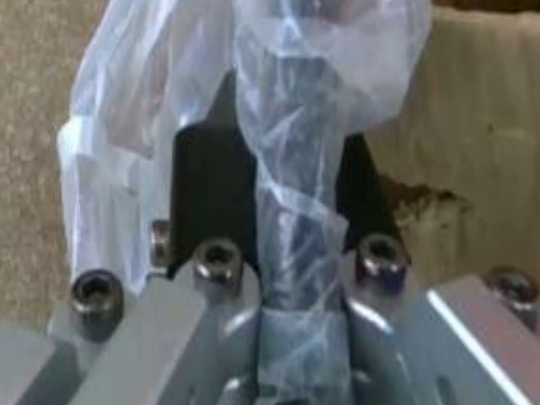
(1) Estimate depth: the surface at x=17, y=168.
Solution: 34.4 cm
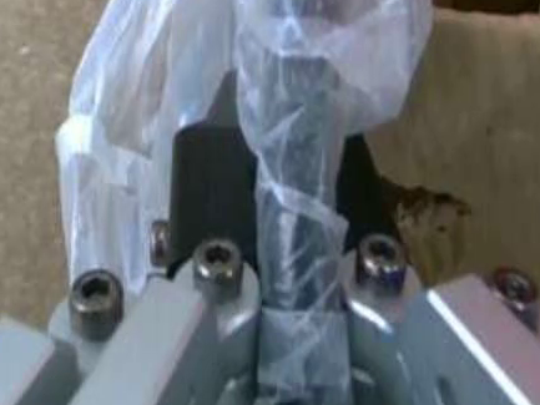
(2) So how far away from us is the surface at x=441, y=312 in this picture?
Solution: 9.0 cm
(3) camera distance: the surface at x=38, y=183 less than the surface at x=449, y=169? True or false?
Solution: false
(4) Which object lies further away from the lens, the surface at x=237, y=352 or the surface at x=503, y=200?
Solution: the surface at x=503, y=200
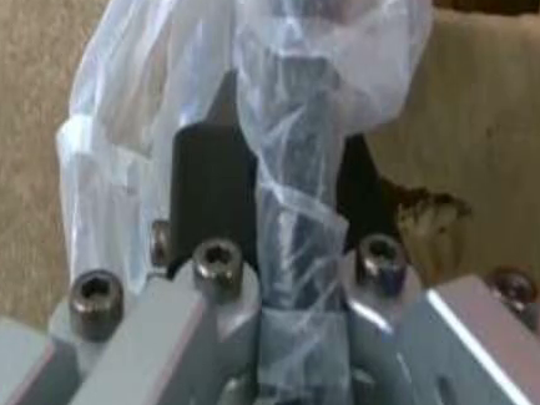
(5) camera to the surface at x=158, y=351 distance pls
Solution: 8.2 cm
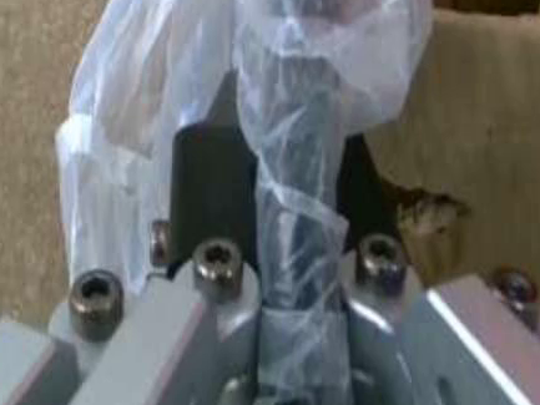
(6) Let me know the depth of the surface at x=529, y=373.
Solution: 8.1 cm
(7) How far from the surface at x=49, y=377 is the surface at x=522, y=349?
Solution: 6.2 cm
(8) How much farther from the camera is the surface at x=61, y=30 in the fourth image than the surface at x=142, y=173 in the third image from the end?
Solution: 24.5 cm
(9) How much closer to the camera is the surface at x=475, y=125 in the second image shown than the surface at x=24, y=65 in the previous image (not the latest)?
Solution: 21.5 cm
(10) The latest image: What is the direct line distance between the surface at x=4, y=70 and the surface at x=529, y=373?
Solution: 37.4 cm
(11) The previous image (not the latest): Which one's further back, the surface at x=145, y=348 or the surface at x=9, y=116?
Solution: the surface at x=9, y=116
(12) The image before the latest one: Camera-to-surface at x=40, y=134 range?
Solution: 36.8 cm
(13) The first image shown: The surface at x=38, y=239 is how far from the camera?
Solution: 33.9 cm
